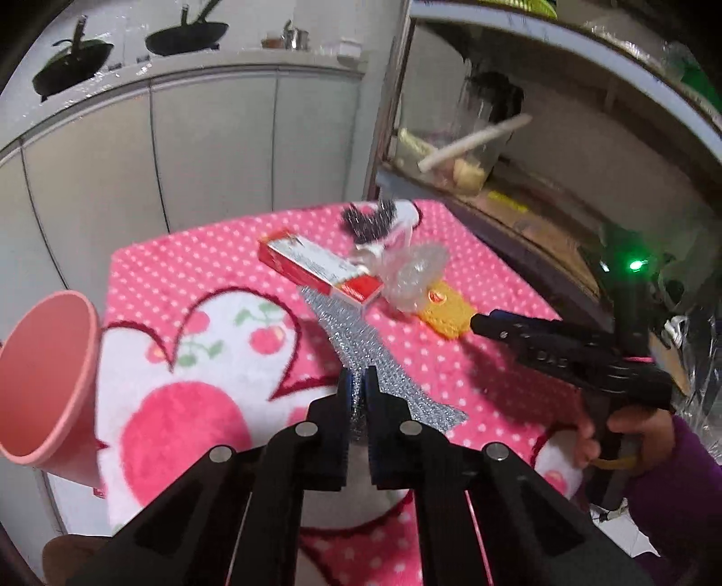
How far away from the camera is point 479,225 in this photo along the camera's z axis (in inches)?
17.40

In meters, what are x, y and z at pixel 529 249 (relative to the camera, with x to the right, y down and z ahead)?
(0.281, -0.092, 0.390)

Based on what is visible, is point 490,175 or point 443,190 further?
point 490,175

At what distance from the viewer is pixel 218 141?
0.639m

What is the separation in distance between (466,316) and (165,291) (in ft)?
1.007

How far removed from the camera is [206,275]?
0.861ft

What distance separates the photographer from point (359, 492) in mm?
149

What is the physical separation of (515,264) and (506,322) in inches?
11.67

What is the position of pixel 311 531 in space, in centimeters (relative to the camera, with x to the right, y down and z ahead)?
(-2.9, 13.6, 12.5)

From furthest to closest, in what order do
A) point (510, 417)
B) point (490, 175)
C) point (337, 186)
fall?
1. point (337, 186)
2. point (490, 175)
3. point (510, 417)

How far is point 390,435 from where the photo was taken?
0.246 ft

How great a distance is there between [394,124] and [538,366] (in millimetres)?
516

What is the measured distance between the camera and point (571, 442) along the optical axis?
0.177 m

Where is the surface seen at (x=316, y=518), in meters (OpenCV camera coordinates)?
(-0.026, 0.130, 0.132)

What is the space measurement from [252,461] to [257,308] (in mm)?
196

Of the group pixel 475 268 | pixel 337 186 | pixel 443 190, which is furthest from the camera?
pixel 337 186

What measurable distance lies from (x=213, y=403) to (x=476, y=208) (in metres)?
0.473

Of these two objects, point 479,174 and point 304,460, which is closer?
point 304,460

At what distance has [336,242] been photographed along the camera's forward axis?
13.32 inches

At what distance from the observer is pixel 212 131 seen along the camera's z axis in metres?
0.602

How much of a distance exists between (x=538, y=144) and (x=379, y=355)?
0.813 metres

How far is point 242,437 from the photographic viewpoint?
16.2 centimetres
